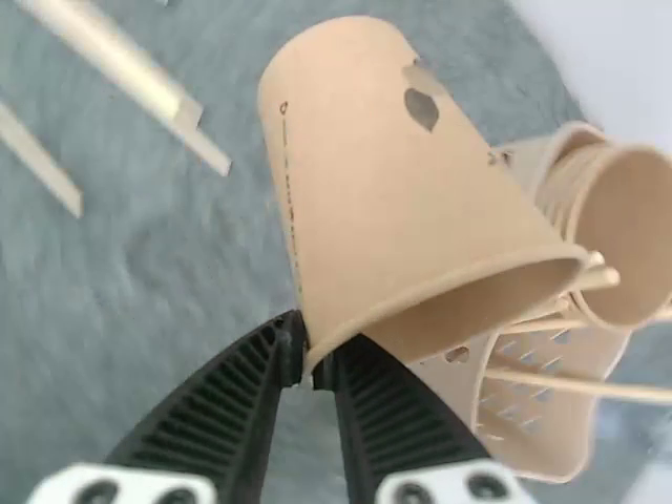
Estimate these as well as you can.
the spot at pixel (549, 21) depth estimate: 37.0 centimeters
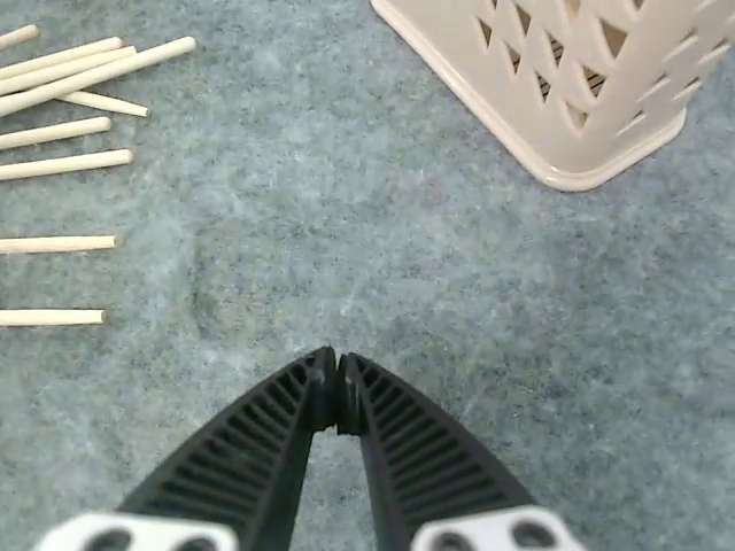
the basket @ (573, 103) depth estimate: 16.5 centimeters
